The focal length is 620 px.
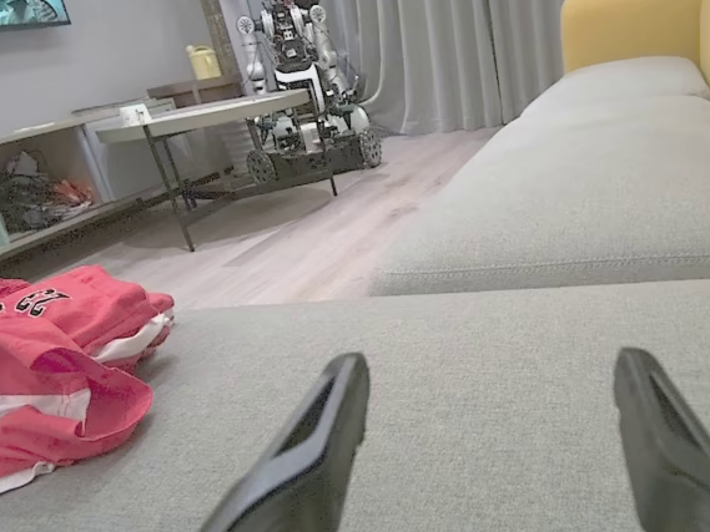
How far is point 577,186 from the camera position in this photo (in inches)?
31.49

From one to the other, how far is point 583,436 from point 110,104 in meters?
3.24

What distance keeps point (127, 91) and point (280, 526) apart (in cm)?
348.7

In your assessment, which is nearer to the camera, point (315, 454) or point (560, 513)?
point (315, 454)

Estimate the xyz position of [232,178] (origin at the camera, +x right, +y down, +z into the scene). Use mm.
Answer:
(-600, -443, 3352)

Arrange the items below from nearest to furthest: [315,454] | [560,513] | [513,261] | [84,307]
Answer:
[315,454]
[560,513]
[84,307]
[513,261]

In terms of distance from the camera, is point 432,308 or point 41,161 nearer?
point 432,308

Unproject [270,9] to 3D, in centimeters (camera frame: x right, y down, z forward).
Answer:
(-37.8, -118.9, 300.2)

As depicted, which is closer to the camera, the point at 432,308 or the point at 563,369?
the point at 563,369

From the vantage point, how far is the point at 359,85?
13.306 ft

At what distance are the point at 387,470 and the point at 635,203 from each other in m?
0.52

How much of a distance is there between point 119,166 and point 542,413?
269.7 centimetres

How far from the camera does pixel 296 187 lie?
312.2 cm

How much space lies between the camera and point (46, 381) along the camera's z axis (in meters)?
0.45

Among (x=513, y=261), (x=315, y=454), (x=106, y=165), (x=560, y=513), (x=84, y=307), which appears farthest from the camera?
(x=106, y=165)

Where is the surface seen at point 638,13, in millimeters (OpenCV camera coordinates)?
(1152, -1045, 2383)

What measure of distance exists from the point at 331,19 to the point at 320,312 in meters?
3.80

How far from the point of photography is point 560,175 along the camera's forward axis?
864 mm

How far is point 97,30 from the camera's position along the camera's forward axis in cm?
315.0

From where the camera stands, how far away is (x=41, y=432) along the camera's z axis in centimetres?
41.3

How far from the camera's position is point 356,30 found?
398.2 cm

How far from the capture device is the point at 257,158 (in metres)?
3.18

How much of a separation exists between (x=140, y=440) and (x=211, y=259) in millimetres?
1868
